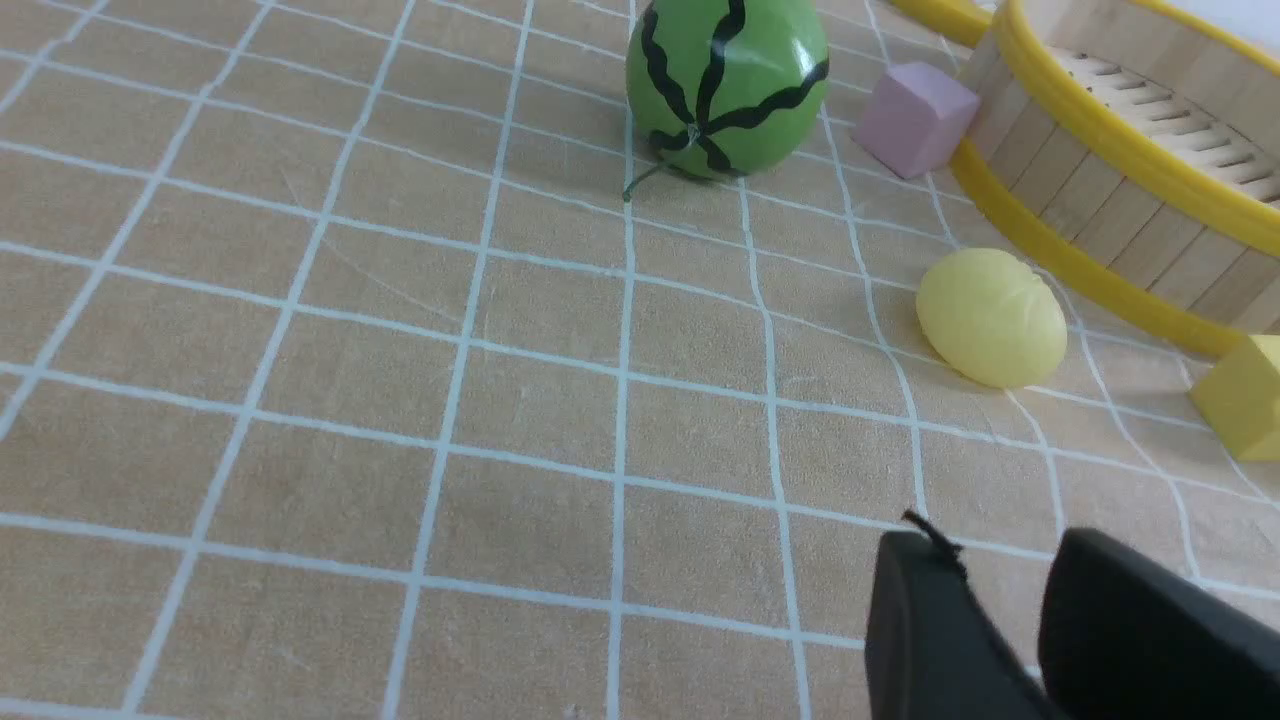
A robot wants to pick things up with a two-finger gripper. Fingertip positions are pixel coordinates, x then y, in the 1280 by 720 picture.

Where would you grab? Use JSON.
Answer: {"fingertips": [[872, 278], [1084, 400]]}

